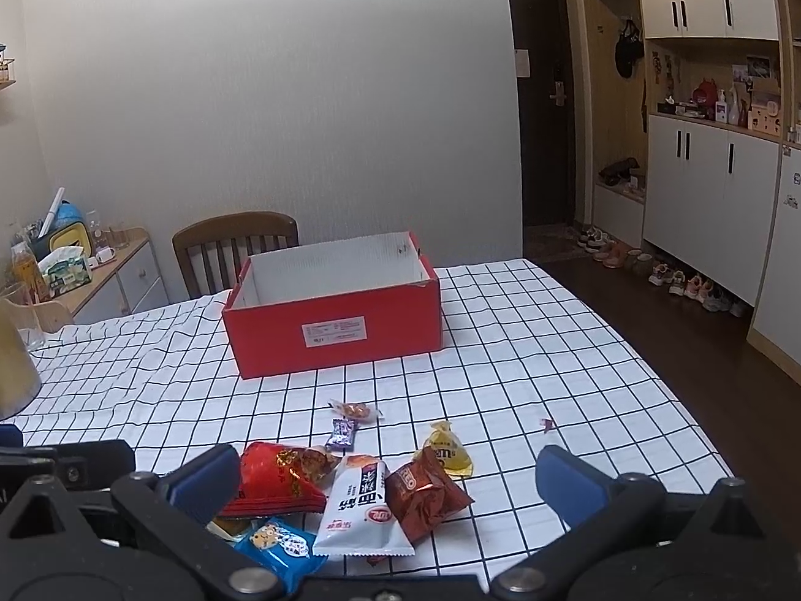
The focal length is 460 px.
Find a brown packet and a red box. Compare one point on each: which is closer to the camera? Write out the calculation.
Brown packet: at (421, 493), depth ~ 33.7 cm
Red box: at (363, 299), depth ~ 55.6 cm
Depths: 33.7 < 55.6
Closer: brown packet
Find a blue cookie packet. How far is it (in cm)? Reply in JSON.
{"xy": [278, 546], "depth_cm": 32.7}
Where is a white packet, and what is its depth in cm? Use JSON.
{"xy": [360, 524], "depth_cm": 30.8}
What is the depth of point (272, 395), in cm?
56.7
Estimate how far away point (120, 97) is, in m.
1.106
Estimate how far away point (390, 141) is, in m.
1.334
